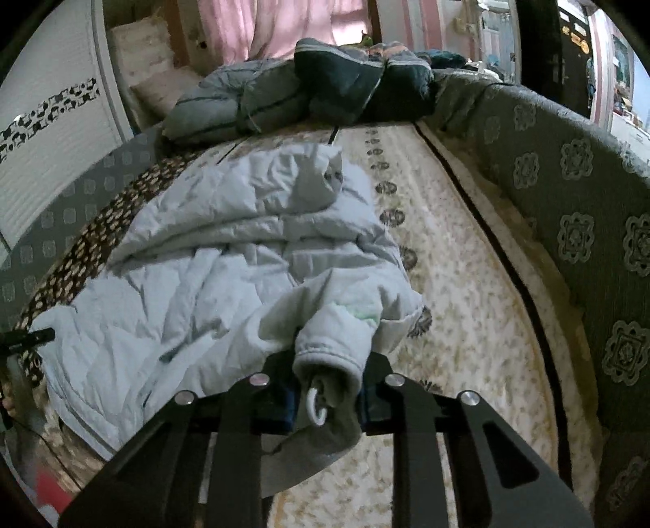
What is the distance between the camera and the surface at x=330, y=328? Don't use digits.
nine centimetres

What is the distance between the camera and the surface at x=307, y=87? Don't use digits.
eighty-five centimetres

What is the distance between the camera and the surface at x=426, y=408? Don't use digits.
six centimetres

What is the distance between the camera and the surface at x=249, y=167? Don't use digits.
thirty-six centimetres

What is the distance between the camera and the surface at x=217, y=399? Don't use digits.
seven centimetres

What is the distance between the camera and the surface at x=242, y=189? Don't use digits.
thirty-four centimetres

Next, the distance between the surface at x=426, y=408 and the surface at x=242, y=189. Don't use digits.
thirty-five centimetres

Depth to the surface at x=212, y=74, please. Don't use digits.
one hundred two centimetres

